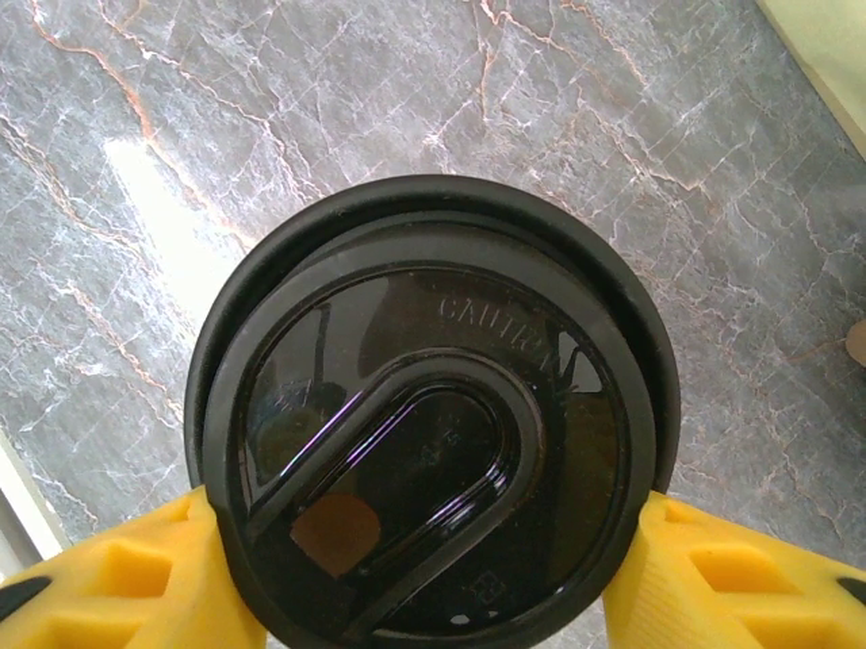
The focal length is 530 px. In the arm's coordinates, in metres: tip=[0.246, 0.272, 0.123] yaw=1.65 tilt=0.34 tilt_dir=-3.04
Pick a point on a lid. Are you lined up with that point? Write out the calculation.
Lid: pixel (428, 460)
Where the gripper would land: (440, 518)
Error right in the picture: about -0.002 m
Error up in the picture: about 0.016 m
Picture right, in the arm's axes = (cos(yaw), sin(yaw)) = (cos(1.65), sin(1.65)) = (-0.079, 0.997)
Picture up, in the arm's axes = (-sin(yaw), cos(yaw)) = (-0.997, -0.079)
Move = error right * picture right + error up * picture up = -0.002 * (-0.079, 0.997) + 0.016 * (-0.997, -0.079) = (-0.016, -0.003) m
New position = tip + move = (0.246, 0.272) + (-0.016, -0.003) = (0.230, 0.269) m
Distance to move = sqrt((-0.016)^2 + (-0.003)^2) = 0.016 m
Lined up (within 0.02 m)? 0.016 < 0.02, so yes
